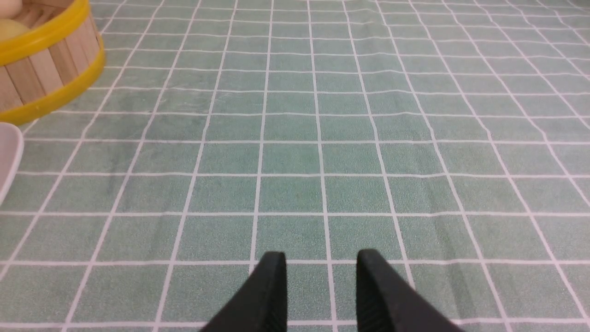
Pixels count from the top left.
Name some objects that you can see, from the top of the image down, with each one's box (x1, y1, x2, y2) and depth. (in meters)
- yellow wooden basket: [0, 0, 105, 125], 0.350 m
- white plate: [0, 123, 24, 206], 0.299 m

